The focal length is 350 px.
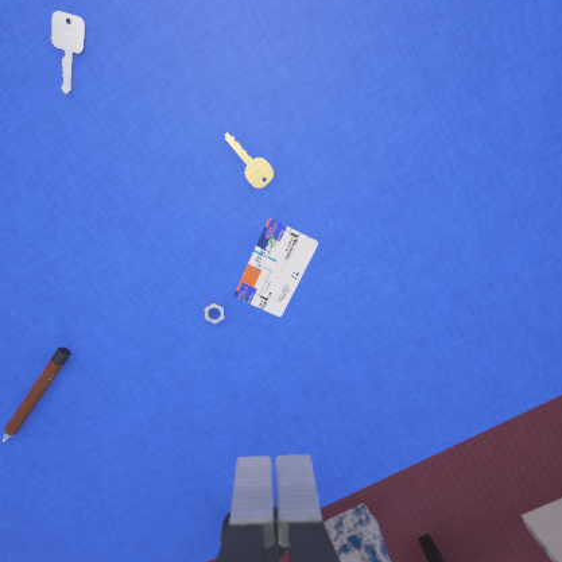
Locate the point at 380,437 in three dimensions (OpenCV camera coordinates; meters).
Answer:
(0.118, 0.187, 0.403)

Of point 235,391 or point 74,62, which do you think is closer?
point 74,62

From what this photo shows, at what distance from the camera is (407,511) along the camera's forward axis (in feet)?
4.62

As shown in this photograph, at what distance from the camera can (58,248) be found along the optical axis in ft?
1.11

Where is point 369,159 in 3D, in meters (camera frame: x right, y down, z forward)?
(0.080, -0.108, 0.333)

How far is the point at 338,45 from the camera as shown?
31.2 cm

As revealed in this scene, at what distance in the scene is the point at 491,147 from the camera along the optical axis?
336mm

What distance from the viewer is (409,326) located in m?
0.37

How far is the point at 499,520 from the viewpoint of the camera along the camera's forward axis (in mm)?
1441

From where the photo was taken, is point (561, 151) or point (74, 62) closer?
point (74, 62)

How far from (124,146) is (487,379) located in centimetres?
44.2

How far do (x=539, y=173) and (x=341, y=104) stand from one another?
0.640 feet

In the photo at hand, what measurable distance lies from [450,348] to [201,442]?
303mm

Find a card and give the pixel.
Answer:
(275,267)

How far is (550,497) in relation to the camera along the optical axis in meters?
1.42

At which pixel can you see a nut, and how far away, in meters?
[212,317], 0.355 meters

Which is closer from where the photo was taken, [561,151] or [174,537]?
[561,151]

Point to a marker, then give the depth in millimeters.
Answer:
(37, 391), 356 millimeters

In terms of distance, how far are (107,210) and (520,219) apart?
1.294ft

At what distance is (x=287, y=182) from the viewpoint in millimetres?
334

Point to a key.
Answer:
(254, 166)
